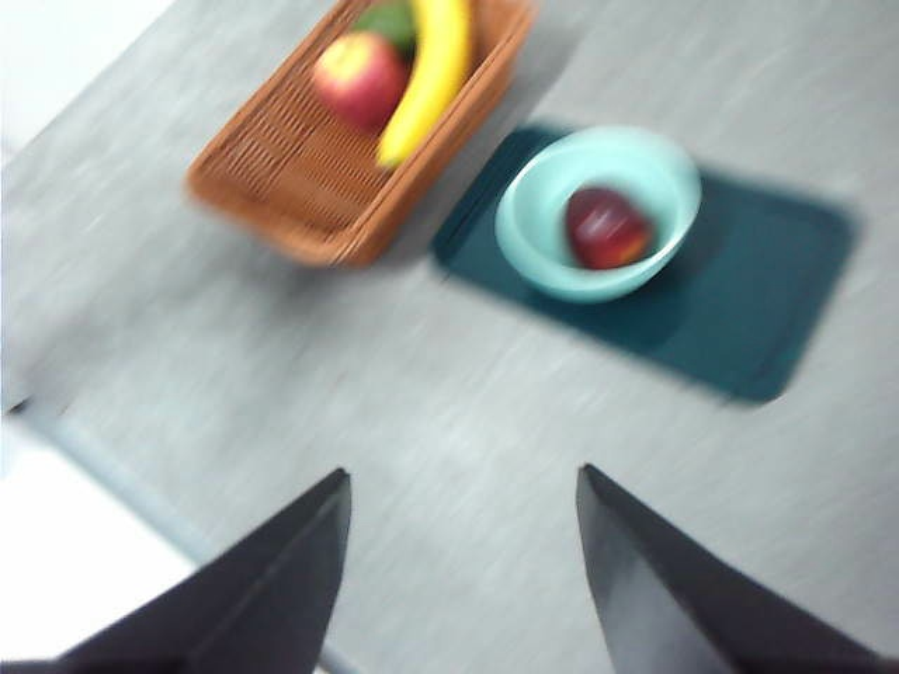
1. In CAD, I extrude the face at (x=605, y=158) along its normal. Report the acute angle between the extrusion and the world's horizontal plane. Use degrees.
29 deg
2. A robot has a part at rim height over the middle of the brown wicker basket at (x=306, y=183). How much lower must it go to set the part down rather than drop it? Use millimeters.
54 mm
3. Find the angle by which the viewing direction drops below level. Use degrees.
58 deg
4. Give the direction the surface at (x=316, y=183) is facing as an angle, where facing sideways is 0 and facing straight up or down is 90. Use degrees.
89 deg
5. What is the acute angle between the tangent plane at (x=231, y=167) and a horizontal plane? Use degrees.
69 deg
